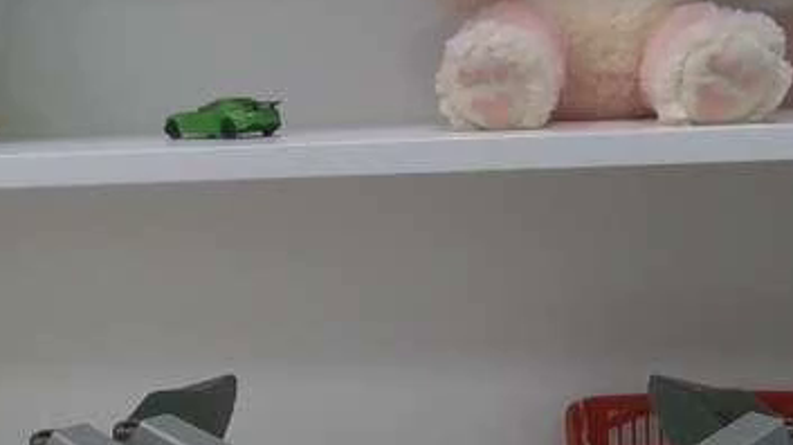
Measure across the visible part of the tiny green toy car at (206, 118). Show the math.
Actual size ≈ 7.5 cm
Edge pixels: (166, 120), (279, 116)
Size in pixels = √((279 − 166)² + (120 − 116)²) = 113 px
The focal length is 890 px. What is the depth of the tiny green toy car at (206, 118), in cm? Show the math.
Distance = focal length × actual size ÷ size in pixels = 890 × 7.5 ÷ 113 = 59.1 cm
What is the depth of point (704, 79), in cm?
47.0
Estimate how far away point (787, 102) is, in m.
0.618
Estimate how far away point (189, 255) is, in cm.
72.9
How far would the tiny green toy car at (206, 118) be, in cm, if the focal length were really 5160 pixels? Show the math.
Distance = focal length × actual size ÷ size in pixels = 5160 × 7.5 ÷ 113 = 342.5 cm
